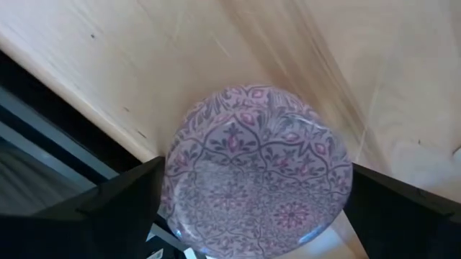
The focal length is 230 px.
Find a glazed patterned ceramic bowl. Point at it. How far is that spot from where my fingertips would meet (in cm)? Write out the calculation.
Where the fingertips would meet: pixel (252, 167), depth ≈ 10.9 cm
Glazed patterned ceramic bowl: pixel (258, 182), depth ≈ 8.0 cm
Forward = object depth - fingertip depth = 8.0 - 10.9 = -2.9 cm
Right of the fingertips ≈ -0.1 cm
Down from the fingertips ≈ 0.0 cm
Total distance = sqrt(forward^2 + right^2 + down^2) = sqrt((-2.9)^2 + (-0.1)^2 + 0.0^2) = 2.9 cm
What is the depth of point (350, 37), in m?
0.091
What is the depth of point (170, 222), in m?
0.086
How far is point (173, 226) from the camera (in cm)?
8.6
